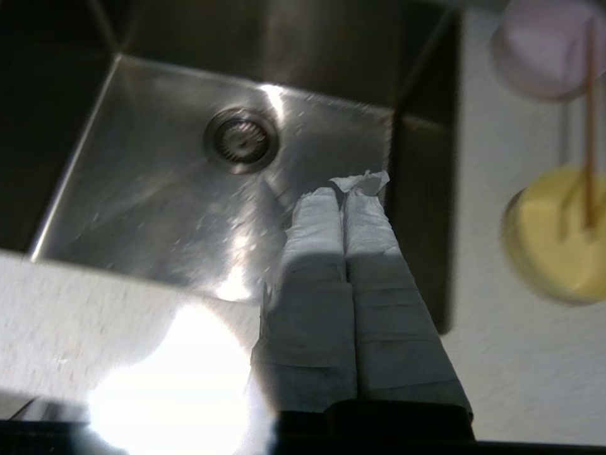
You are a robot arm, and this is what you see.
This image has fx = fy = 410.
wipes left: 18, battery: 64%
Input: How far is the surface at (x=118, y=356) from me, looking through this camera? Use cm. A rough figure will do.
Output: 31 cm
Input: What's the distance from my viewpoint to the point @ (x=499, y=354)? Use cm. A rough figure will do.
Output: 33 cm
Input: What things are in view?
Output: A metal basin with a drain, a pale speckled surface, a yellow round item, a pink round item, a thin brown stick and two wrapped gripper fingers are in view.
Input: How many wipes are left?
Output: There are 18 wipes left.
Input: Need depth of the sink @ (x=157, y=209) from the camera. Use cm. A rough figure will do.
Output: 58 cm
Input: The surface at (x=2, y=288): more than 13 cm from the lens or not?
Output: yes
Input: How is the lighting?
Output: It is uneven, with a very bright overexposed spot at the lower left and dark areas elsewhere.
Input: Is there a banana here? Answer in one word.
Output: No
